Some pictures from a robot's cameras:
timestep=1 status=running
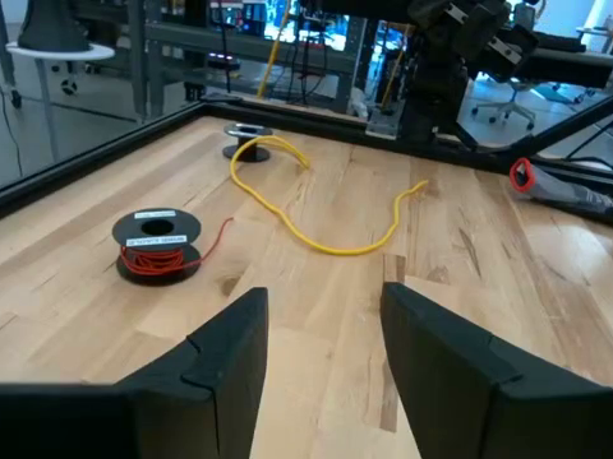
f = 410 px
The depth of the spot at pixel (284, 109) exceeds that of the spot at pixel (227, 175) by 0.227 m.
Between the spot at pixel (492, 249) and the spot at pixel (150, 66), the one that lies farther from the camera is the spot at pixel (150, 66).
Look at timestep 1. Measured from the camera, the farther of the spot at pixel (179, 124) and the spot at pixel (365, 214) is the spot at pixel (179, 124).
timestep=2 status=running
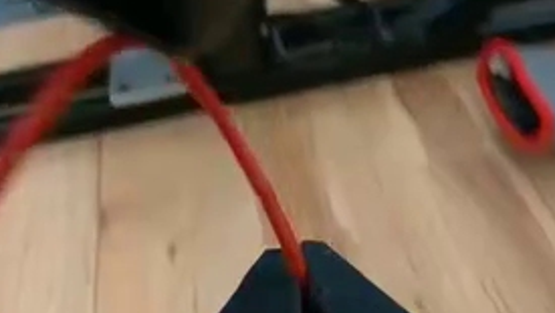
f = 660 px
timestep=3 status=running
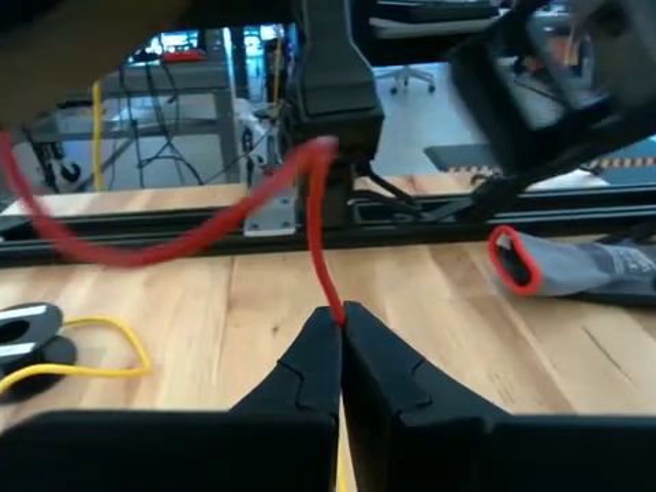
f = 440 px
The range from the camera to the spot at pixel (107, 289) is 0.382 m.
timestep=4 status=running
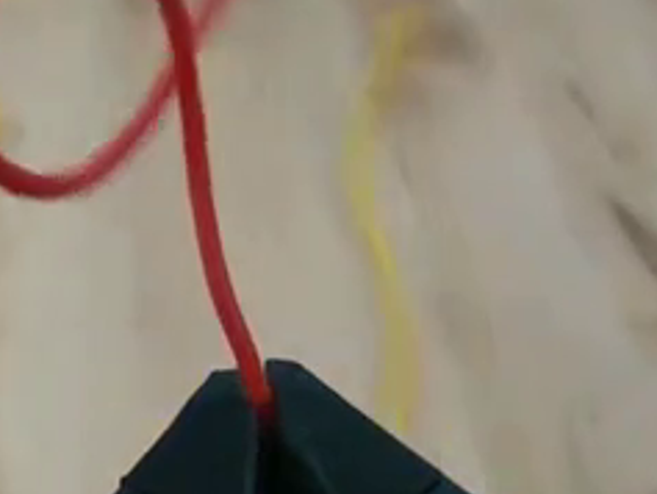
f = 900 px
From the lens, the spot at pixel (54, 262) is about 0.276 m away.
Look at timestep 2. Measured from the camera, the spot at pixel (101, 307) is 0.313 m away.
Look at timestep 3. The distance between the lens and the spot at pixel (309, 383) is 0.066 m.
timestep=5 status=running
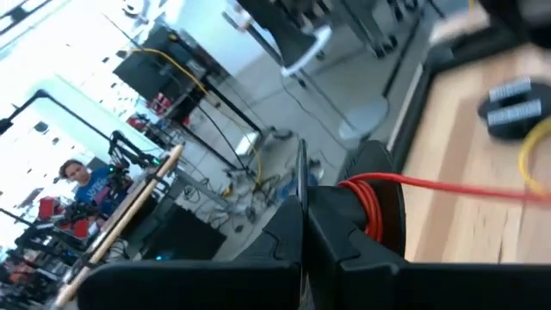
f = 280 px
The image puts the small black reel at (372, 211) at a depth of 0.117 m.
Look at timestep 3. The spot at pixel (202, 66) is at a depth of 1.744 m.
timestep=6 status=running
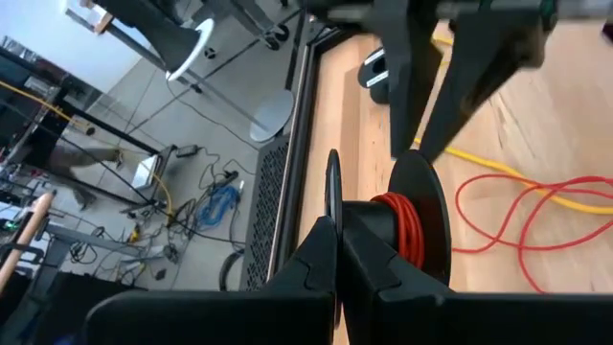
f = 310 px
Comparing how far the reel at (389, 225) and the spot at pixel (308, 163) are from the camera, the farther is the spot at pixel (308, 163).
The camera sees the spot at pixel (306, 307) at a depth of 0.034 m.
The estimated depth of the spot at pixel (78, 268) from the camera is 2.142 m.
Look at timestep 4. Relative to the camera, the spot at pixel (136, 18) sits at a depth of 0.361 m.
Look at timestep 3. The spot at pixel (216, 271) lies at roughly 0.404 m from the camera.
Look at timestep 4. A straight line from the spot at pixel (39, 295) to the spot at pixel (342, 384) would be 0.097 m long.
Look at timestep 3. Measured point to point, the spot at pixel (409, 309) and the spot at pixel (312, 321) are 0.274 m apart.
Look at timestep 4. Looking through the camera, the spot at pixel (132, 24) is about 0.360 m away.
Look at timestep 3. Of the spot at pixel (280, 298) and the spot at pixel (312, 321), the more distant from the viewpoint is the spot at pixel (280, 298).
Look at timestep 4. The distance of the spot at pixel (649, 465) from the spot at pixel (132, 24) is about 0.250 m.
